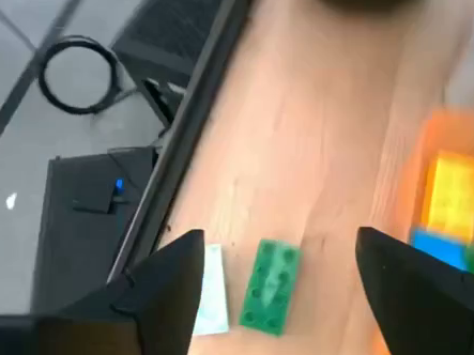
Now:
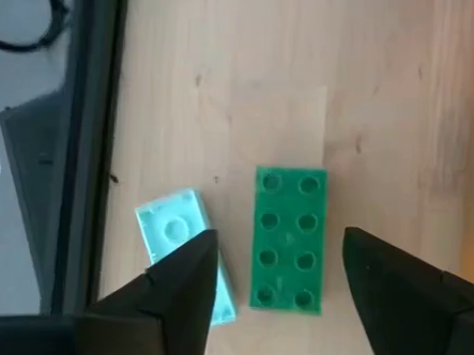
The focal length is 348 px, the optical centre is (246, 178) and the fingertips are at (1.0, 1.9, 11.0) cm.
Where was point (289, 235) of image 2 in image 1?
[272, 282]
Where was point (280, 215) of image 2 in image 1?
[269, 269]
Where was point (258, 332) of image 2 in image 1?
[240, 343]
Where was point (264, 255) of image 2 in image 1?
[255, 291]
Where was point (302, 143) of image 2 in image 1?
[290, 233]
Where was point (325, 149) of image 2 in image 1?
[303, 240]
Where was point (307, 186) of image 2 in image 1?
[288, 255]
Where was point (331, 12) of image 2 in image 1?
[321, 164]
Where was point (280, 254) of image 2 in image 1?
[264, 292]
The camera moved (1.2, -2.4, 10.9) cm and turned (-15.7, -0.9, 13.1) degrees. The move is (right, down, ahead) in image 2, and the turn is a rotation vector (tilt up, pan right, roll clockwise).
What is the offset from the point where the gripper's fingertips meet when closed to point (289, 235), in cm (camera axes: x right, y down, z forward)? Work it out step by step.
Match in image 1: (272, 282)
Lens distortion: small
Corrected for the turn = (272, 282) rotated by (15.7, 0.9, -13.1) degrees = (288, 176)
Parallax in y = 176 - 235 = -59 px
Pixels from centre = 176 - 178 = -2 px
Depth = (focal length * move down - pixels from centre * move ahead) / parallax = (348 * (-2.4) - (-2) * 10.9) / (-59) = (-835.2 - (-21.8)) / (-59) = -813.4 / (-59) = 13.8 cm
Right of the camera = (x - centre x) * depth / focal length = (289 - 246) * 13.8 / 348 = 1.7 cm
Down from the camera = (y - centre y) * depth / focal length = (235 - 178) * 13.8 / 348 = 2.3 cm
Offset = (right, down, depth) - fingertips = (1.7, 2.3, 13.8) - (1.0, 1.9, 11.0) = (0.7, 0.4, 2.8) cm
Between the fingers? no
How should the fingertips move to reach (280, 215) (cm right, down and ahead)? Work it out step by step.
Match in image 1: (269, 269)
Lens distortion: small
Corrected for the turn = (269, 269) rotated by (15.7, 0.9, -13.1) degrees = (282, 165)
Parallax in y = 165 - 215 = -50 px
Pixels from centre = 165 - 178 = -13 px
Depth = (focal length * move down - pixels from centre * move ahead) / parallax = (348 * (-2.4) - (-13) * 10.9) / (-50) = (-835.2 - (-141.7)) / (-50) = -693.5 / (-50) = 13.9 cm
Right of the camera = (x - centre x) * depth / focal length = (280 - 246) * 13.9 / 348 = 1.4 cm
Down from the camera = (y - centre y) * depth / focal length = (215 - 178) * 13.9 / 348 = 1.5 cm
Offset = (right, down, depth) - fingertips = (1.4, 1.5, 13.9) - (1.0, 1.9, 11.0) = (0.4, -0.4, 2.9) cm
Between the fingers? no
